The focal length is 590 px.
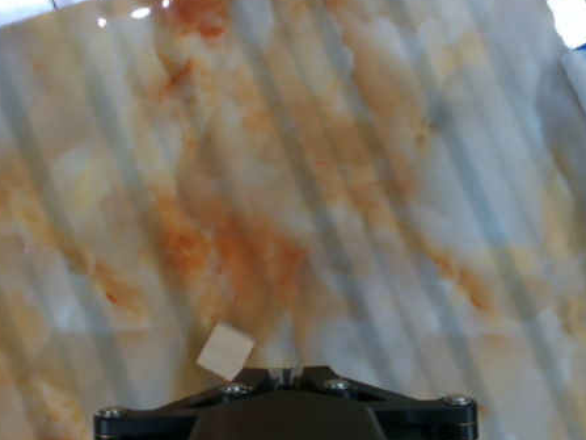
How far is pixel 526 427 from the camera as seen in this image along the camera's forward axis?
0.991 feet

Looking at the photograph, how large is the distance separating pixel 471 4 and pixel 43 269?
257mm

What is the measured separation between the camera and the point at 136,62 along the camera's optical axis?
0.30 meters

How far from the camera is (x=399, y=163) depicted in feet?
1.01

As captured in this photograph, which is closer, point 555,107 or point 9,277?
point 9,277

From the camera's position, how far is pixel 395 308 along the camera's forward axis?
0.30 meters

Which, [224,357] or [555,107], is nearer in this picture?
[224,357]

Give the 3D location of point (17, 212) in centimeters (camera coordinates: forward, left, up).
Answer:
(28.6, 13.3, 0.4)

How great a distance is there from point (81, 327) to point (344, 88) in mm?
177

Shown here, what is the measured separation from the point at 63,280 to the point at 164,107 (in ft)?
0.32

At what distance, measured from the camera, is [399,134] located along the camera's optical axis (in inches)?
12.12

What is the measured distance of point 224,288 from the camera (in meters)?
0.29

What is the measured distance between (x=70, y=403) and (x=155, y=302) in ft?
0.20

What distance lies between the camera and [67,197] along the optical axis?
0.29m

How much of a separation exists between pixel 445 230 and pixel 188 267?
132mm

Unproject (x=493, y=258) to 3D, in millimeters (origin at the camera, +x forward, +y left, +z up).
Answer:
(307, -104, -20)

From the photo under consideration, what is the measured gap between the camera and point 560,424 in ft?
1.00

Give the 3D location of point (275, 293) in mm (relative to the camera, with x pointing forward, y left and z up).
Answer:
(295, 9, -37)

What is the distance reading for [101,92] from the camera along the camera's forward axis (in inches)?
11.58

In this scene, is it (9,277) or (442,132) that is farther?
(442,132)

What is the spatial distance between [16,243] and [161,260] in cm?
6.9
